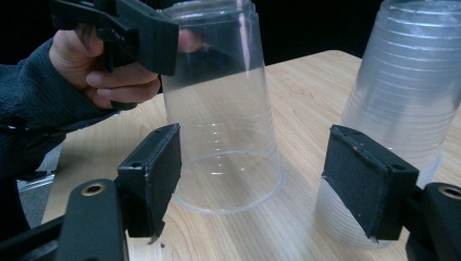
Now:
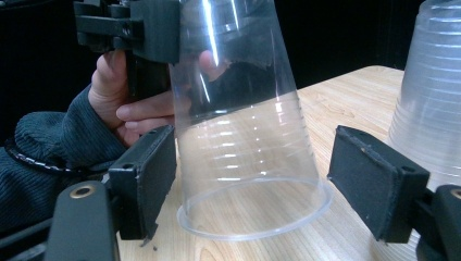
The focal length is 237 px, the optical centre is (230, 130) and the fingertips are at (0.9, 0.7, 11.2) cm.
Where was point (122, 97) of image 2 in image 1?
[89, 63]
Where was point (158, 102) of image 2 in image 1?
[131, 73]
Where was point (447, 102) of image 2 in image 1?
[391, 94]
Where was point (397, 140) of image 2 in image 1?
[347, 122]
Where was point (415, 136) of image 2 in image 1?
[362, 120]
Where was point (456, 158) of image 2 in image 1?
[390, 140]
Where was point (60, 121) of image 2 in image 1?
[6, 76]
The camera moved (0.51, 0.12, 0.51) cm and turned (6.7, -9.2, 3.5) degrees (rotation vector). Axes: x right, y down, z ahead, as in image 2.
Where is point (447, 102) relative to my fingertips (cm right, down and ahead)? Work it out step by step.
In image 1: (391, 94)
Lens distortion: small
With the camera's turn undone = (391, 94) rotated by (-6.7, 9.2, -3.5) degrees = (449, 107)
Shift in y = 107 - 102 = 5 px, too small to triangulate
Estimated depth ~ 11.1 cm
Right of the camera = (x - centre x) * depth / focal length = (447 - 230) * 11.1 / 237 = 10.2 cm
Down from the camera = (y - centre y) * depth / focal length = (102 - 130) * 11.1 / 237 = -1.3 cm
Offset = (right, down, depth) - fingertips = (10.2, -1.3, 11.1) - (0.9, 0.7, 11.2) = (9.3, -2.0, -0.1) cm
Would closing now pinch that exact spot? no
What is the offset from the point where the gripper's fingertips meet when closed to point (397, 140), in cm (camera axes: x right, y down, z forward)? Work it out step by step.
In image 1: (347, 122)
Lens distortion: small
With the camera's turn undone = (347, 122) rotated by (-6.7, 9.2, -3.5) degrees = (399, 141)
Shift in x = 399 - 397 = 2 px, too small to triangulate
Estimated depth ~ 14.4 cm
Right of the camera ~ 10.3 cm
Down from the camera ~ 0.7 cm
Offset = (right, down, depth) - fingertips = (10.3, 0.7, 14.4) - (0.9, 0.7, 11.2) = (9.4, 0.0, 3.2) cm
Would closing now pinch that exact spot? no
